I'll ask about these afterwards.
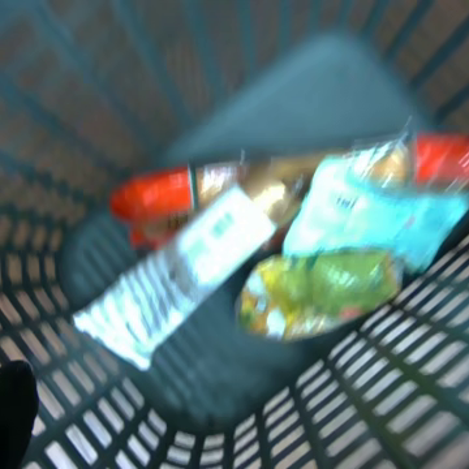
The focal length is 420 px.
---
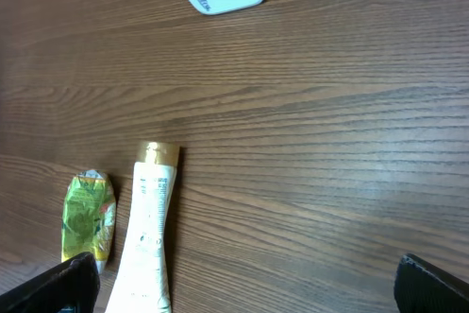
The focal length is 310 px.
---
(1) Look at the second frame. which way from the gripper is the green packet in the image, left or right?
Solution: Left
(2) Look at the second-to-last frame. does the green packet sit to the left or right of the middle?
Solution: Right
